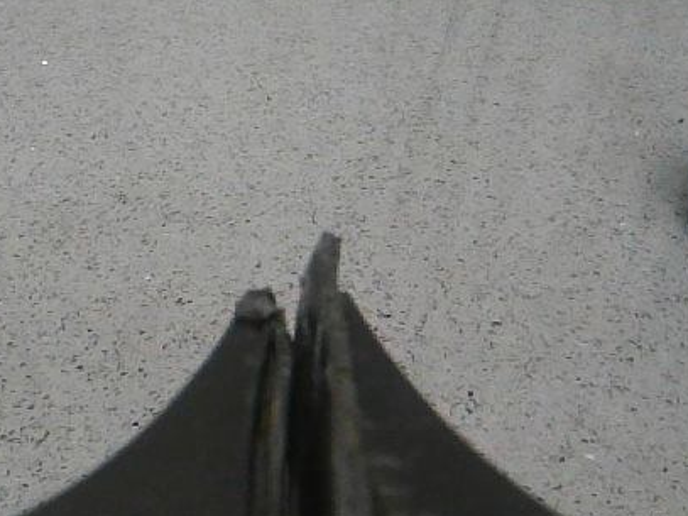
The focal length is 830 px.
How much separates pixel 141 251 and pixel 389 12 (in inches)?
12.09

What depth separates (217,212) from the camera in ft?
1.355

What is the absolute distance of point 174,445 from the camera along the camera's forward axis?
0.256ft

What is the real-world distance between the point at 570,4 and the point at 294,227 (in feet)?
1.130

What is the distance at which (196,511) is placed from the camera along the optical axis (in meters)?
0.067

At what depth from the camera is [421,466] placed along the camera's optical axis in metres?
0.078

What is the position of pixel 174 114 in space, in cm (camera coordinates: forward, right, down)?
(48.1, -10.0, -8.5)

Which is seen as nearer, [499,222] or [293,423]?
[293,423]

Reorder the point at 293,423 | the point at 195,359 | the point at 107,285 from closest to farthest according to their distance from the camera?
the point at 293,423, the point at 195,359, the point at 107,285

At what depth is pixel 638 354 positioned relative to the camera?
35.6 cm

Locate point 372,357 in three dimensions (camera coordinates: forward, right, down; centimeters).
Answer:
(9.9, 0.3, 1.2)

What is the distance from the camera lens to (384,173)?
44.6 cm

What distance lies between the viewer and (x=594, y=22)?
604 mm

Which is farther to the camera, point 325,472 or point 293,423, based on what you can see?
point 293,423

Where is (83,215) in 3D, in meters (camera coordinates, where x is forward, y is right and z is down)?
(0.407, -0.129, -0.021)

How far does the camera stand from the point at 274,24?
0.579 m

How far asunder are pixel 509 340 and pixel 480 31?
30.2 centimetres

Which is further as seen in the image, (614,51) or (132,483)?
(614,51)

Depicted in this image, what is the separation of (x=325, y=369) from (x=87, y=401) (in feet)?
0.815

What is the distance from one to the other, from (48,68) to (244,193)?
187 mm

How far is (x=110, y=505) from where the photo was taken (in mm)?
67

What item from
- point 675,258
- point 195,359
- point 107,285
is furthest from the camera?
point 675,258

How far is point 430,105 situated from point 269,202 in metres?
0.137
